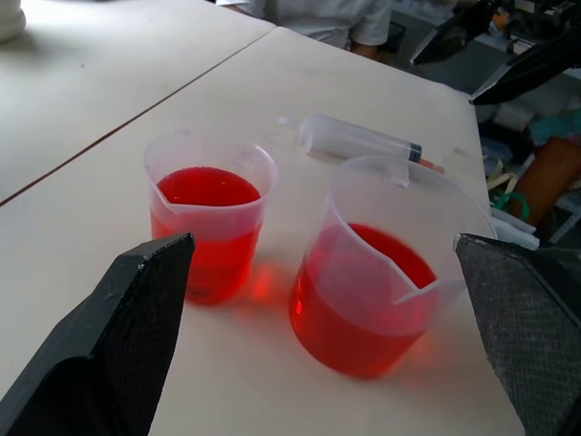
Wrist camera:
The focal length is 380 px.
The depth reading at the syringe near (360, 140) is forty-one centimetres.
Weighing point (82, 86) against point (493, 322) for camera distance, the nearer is point (493, 322).
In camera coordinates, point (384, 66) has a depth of sixty-seven centimetres.
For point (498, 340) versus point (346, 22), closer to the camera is point (498, 340).
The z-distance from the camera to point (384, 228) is twenty-five centimetres.
